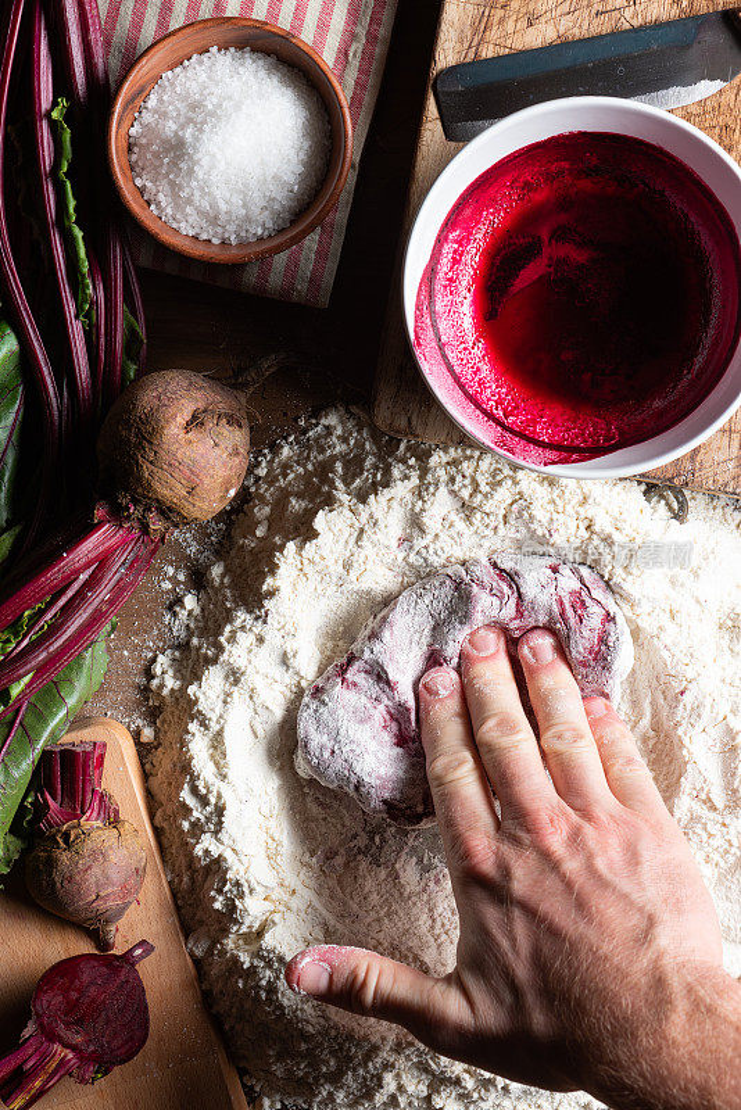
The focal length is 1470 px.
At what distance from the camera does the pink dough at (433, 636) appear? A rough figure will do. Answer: About 68 cm
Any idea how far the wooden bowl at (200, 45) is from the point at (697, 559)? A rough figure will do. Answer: About 33 cm
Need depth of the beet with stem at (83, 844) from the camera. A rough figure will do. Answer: About 68 cm
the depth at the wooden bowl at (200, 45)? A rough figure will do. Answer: About 66 cm
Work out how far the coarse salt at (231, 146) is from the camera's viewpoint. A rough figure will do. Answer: About 65 cm
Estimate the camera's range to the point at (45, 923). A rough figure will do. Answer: About 71 cm
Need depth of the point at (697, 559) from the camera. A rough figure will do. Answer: About 69 cm
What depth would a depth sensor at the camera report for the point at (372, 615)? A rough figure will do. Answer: About 70 cm
